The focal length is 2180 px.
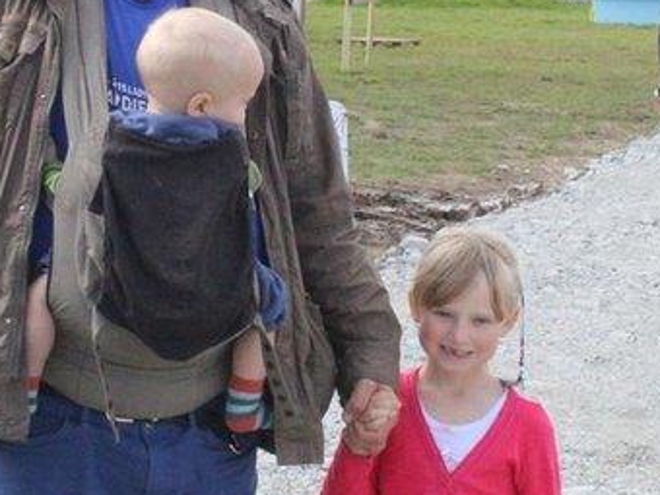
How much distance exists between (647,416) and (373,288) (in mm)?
4189

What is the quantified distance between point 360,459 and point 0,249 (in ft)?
2.57

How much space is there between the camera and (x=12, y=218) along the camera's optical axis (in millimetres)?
3038

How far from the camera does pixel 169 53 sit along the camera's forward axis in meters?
2.94

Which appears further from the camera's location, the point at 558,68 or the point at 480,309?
the point at 558,68

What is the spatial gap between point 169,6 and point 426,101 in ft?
54.5

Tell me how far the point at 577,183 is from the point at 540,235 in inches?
97.6

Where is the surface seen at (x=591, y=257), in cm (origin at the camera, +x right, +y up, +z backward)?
(131, -5, -1095)

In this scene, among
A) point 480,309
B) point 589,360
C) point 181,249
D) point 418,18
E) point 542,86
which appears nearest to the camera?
point 181,249

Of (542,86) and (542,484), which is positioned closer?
(542,484)

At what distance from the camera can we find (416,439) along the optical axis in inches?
142

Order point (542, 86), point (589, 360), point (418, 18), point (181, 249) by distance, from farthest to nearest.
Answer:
point (418, 18) > point (542, 86) > point (589, 360) > point (181, 249)

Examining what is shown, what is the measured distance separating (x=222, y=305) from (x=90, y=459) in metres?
0.34

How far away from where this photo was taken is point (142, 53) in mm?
2979

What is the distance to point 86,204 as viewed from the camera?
9.83 feet

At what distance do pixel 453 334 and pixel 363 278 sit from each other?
0.75 ft

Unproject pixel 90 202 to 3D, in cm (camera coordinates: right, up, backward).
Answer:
(-33, 6, -295)

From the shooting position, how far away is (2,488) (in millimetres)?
3178

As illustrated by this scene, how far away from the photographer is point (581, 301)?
31.5 feet

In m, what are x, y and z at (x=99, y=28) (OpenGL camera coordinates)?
(-0.33, 0.32, -3.12)

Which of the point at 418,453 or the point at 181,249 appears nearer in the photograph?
the point at 181,249

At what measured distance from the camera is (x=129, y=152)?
9.42 feet

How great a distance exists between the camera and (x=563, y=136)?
56.4ft
